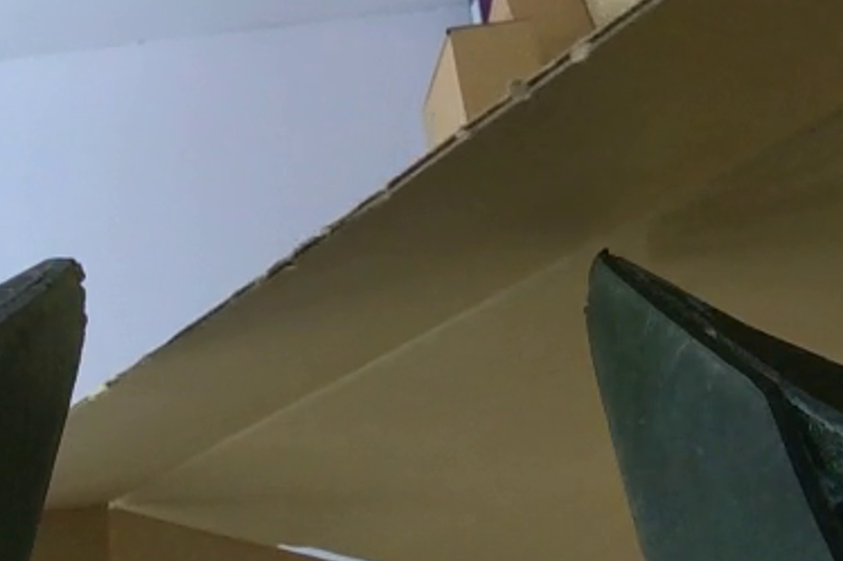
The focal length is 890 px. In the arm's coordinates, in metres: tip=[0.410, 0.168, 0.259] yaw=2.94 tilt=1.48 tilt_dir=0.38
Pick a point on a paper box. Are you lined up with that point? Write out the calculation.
Paper box: at (805, 131)
Spot straight below the gripper: (405, 261)
Error right in the picture ≈ -0.012 m (measured parallel to the ground, though from here the point appears right of the landing spot)
Error up in the picture ≈ 0.032 m
Picture right, in the arm's axes = (cos(yaw), sin(yaw)) = (cos(2.94), sin(2.94)) = (-0.980, 0.200)
Picture up, in the arm's axes = (-sin(yaw), cos(yaw)) = (-0.200, -0.980)
Move = error right * picture right + error up * picture up = -0.012 * (-0.980, 0.200) + 0.032 * (-0.200, -0.980) = (0.005, -0.034) m
New position = tip + move = (0.410, 0.168) + (0.005, -0.034) = (0.415, 0.134) m
Length of the move = sqrt(0.005^2 + (-0.034)^2) = 0.034 m
Lined up (within 0.02 m)? 0.034 >= 0.02, so no
